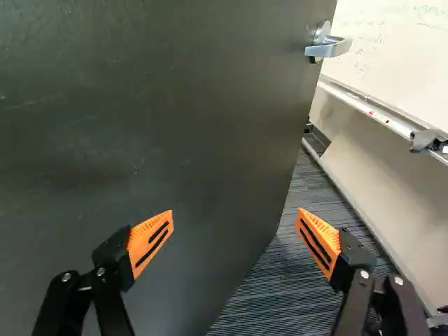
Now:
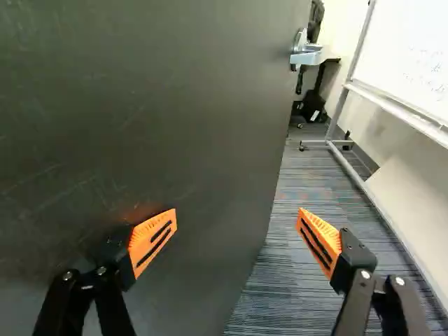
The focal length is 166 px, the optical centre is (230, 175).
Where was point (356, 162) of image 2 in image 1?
[314, 142]
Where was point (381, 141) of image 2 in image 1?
[332, 121]
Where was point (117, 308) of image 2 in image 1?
on the gripper
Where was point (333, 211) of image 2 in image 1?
[296, 183]
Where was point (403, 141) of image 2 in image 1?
[347, 118]
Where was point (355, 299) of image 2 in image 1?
on the gripper
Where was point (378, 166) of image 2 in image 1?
[330, 142]
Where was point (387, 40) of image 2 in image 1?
hidden
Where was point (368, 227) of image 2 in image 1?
[323, 193]
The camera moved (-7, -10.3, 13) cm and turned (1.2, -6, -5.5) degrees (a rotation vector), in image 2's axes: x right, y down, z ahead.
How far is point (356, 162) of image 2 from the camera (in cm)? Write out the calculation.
Match in image 1: (314, 142)
Lens distortion: small
Without the rotation = (314, 142) rotated by (-1.2, 6, 5.5) degrees = (340, 153)
Shift in x = 340 − 356 = -16 px
Pixels from centre = 340 − 230 = 110 px
Depth = (focal length × move right − pixels from centre × move ahead) / shift = (166 × (-7) − 110 × 13) / (-16) = (-1162 − 1430) / (-16) = -2592 / (-16) = 162.0 cm
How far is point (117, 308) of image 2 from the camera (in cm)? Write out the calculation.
Match in image 1: it moves with the camera, so can't triangulate
Depth by eye ≈ 8.4 cm
